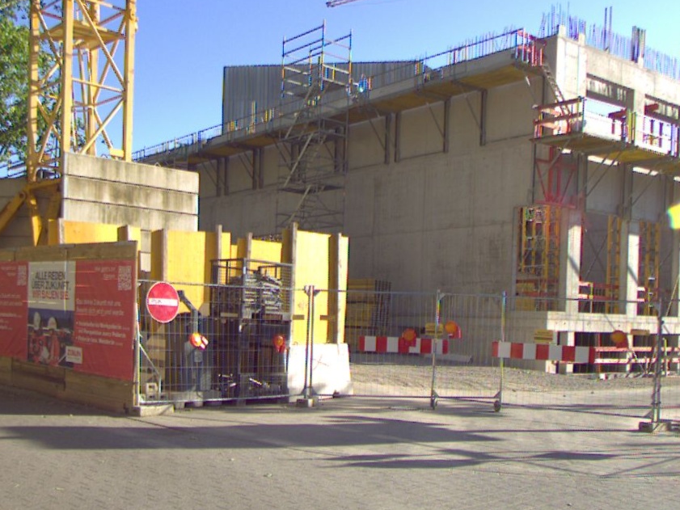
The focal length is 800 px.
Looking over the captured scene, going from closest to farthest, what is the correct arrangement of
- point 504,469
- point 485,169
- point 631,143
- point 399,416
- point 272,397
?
point 504,469, point 399,416, point 272,397, point 631,143, point 485,169

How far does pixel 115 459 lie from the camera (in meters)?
7.54

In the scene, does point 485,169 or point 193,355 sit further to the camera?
point 485,169

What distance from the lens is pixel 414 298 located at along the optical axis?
33.2m

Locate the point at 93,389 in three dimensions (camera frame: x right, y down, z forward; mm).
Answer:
(-3873, 2007, 12112)

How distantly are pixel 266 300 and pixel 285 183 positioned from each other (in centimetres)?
2107

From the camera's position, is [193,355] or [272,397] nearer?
[193,355]

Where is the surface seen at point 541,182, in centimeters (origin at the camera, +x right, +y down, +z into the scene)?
(678, -234, 2954)

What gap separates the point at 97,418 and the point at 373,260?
2512 cm

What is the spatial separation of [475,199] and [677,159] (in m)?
7.51

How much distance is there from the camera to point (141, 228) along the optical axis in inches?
739

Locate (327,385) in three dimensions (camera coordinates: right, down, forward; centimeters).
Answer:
(-25, 235, 1498)

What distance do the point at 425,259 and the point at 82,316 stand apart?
21.9 meters

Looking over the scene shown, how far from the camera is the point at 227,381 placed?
13459mm

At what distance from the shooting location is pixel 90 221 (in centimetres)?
1476

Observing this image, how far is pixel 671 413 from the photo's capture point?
15443mm

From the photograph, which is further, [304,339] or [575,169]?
[575,169]

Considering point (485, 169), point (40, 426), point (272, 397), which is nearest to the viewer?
point (40, 426)

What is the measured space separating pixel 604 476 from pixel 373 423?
363 centimetres

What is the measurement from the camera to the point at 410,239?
1324 inches

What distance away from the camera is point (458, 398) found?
51.7 ft

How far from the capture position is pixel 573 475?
8316 millimetres

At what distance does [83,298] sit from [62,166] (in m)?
5.85
